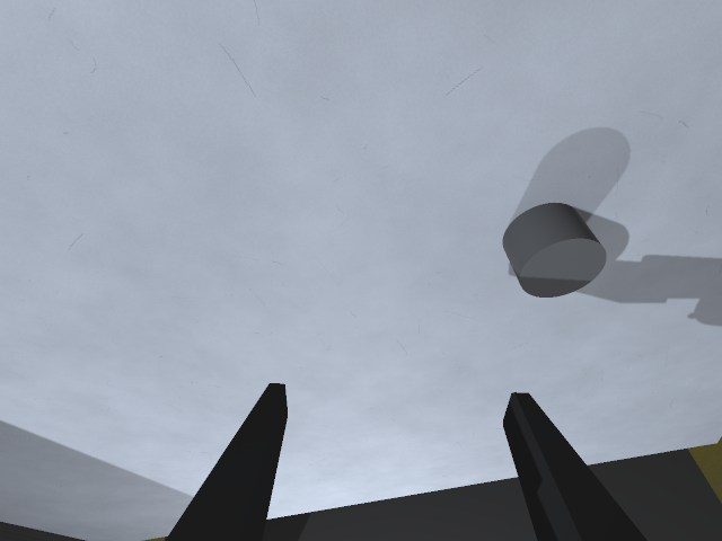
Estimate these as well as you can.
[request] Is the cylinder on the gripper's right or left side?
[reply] The cylinder? right.
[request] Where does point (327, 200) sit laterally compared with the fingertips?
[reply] For point (327, 200): 2.7 cm left.
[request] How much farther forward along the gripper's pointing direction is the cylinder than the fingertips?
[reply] Approx. 7.8 cm.
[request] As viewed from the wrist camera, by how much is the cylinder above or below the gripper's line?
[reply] Around 0.7 cm up, I think.
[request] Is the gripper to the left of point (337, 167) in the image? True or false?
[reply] False
